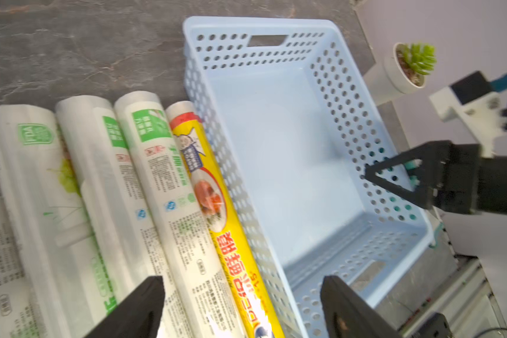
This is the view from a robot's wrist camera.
Input: From the camera's view, does the plastic wrap at (147, 189) sit to the right or to the left of the basket at (348, 101)?
Output: left
Input: Which way along the image's horizontal axis does the basket at (348, 101) need to go to meet the yellow roll at (223, 220)? Reply with left or right.
Output: left
Input: Destination is the basket at (348, 101). Moving the plastic wrap at (147, 189) there: closer to the camera or farther from the camera?
Output: farther
Input: In the displayed image, does the basket at (348, 101) lie down or up relative to the plastic wrap at (147, 189)?
Output: up
